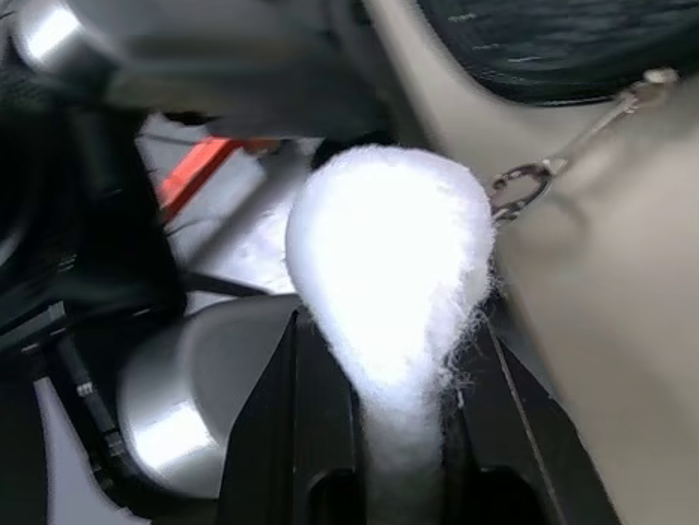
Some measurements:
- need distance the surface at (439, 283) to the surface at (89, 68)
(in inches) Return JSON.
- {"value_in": 11.9}
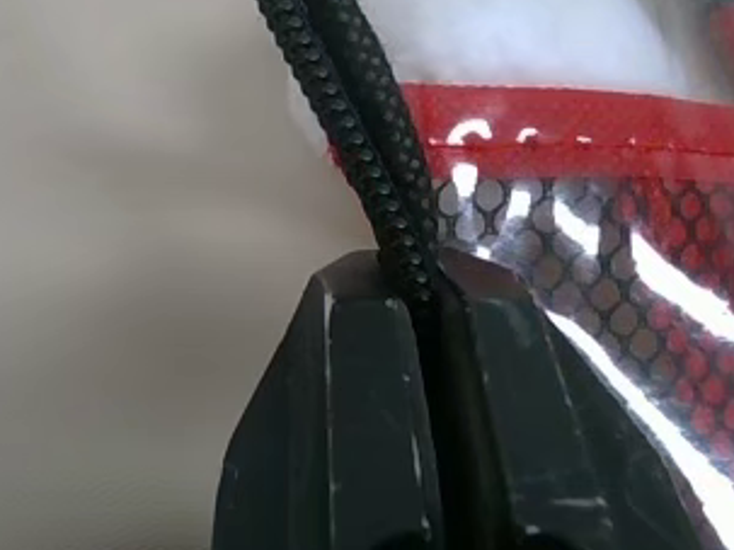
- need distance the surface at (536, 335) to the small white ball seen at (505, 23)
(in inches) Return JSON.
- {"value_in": 2.3}
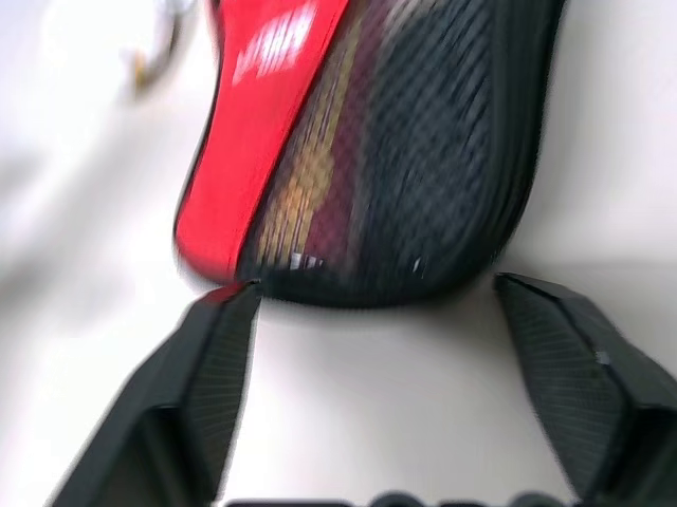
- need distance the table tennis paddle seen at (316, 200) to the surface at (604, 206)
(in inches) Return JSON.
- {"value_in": 2.9}
